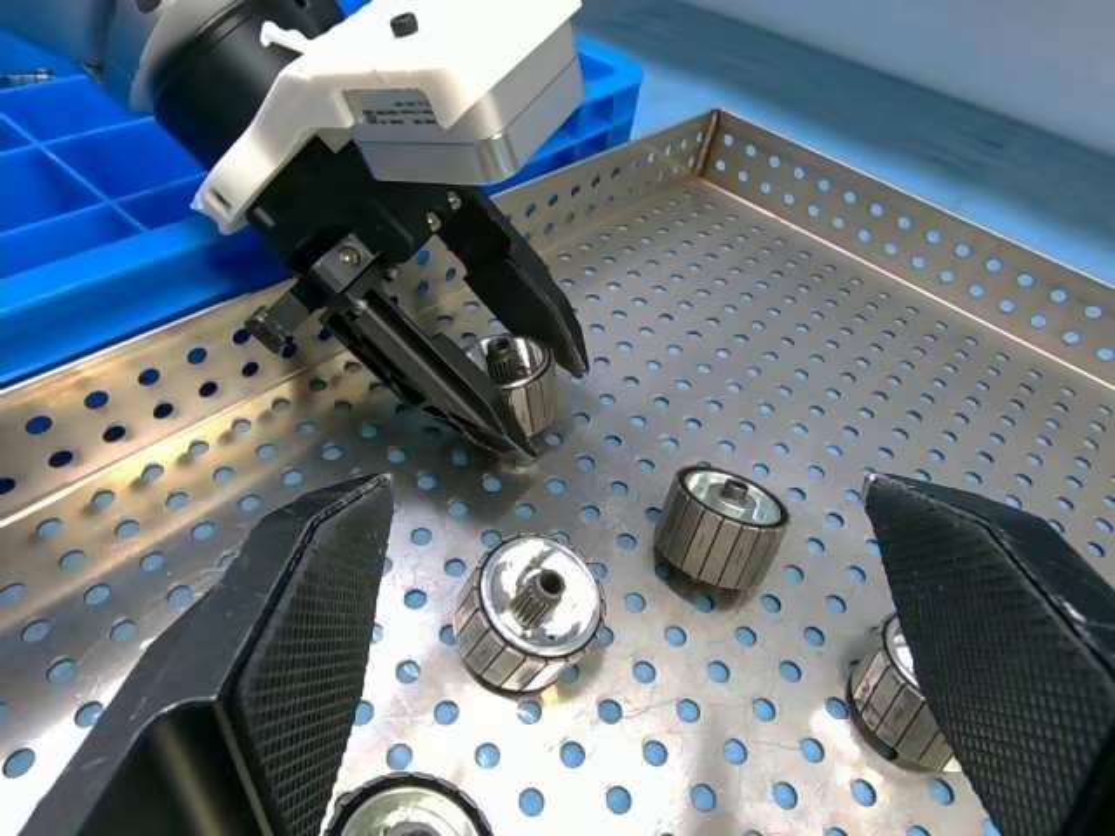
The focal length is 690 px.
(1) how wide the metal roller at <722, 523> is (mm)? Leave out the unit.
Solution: 33
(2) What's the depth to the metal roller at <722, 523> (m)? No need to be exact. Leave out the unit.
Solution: 0.19
